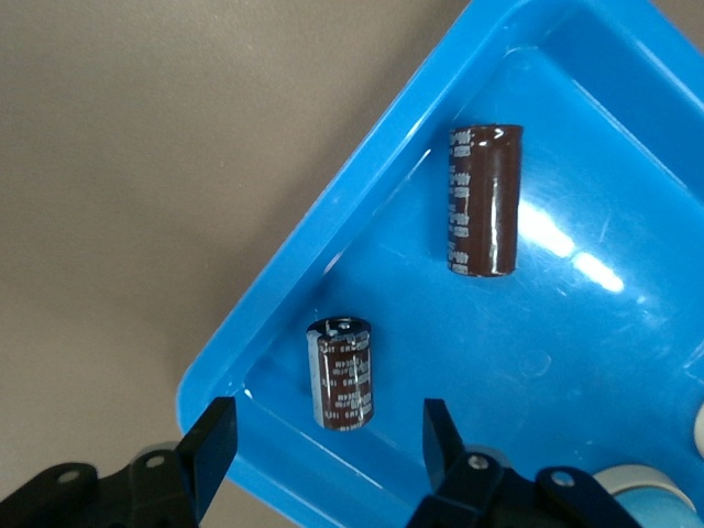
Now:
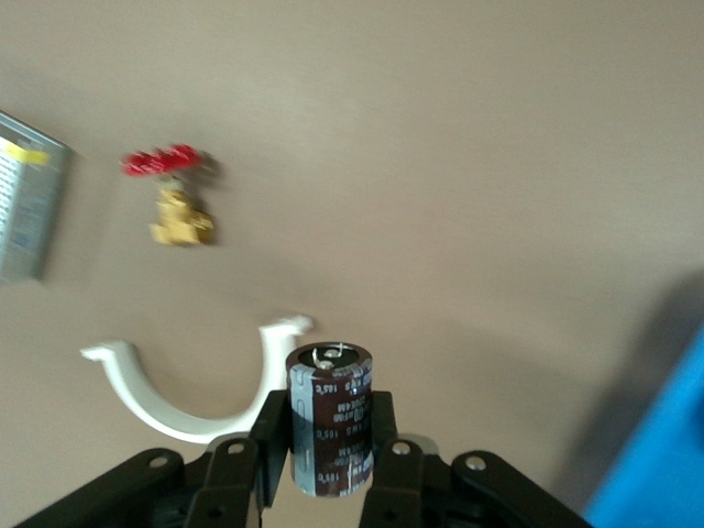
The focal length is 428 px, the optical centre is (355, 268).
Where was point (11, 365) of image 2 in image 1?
out of view
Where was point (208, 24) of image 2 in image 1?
out of view
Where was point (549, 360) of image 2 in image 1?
[250, 71]
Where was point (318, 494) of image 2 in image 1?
moved
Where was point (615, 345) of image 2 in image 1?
[347, 67]
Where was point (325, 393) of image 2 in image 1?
moved
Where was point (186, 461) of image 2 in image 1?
on the gripper
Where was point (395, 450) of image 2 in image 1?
on the gripper
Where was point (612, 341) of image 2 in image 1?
[344, 59]
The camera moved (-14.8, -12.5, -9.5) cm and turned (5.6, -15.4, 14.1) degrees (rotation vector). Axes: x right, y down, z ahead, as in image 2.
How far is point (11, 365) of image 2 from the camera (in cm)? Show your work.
In image 1: out of view, so can't triangulate
Depth ≈ 41.4 cm
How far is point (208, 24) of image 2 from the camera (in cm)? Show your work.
In image 1: out of view, so can't triangulate
Depth ≈ 31.1 cm
